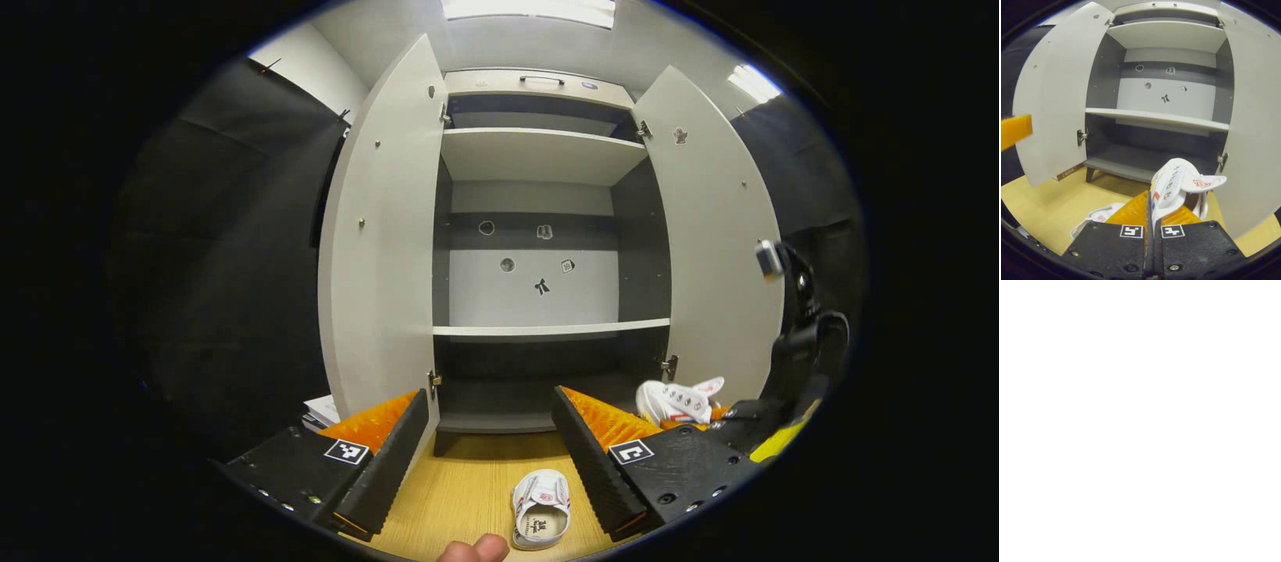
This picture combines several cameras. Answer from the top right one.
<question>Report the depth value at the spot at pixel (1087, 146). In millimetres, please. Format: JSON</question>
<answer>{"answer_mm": 194}</answer>
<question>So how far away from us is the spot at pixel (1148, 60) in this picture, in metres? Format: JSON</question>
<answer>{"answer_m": 0.237}</answer>
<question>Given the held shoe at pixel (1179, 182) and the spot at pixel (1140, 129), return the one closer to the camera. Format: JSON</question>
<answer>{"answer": "held shoe at pixel (1179, 182)"}</answer>
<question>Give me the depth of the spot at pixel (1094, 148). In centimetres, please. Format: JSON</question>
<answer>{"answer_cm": 21.4}</answer>
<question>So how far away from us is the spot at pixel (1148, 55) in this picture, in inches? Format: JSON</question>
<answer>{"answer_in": 9.2}</answer>
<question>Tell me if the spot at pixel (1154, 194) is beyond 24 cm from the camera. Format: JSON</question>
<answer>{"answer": false}</answer>
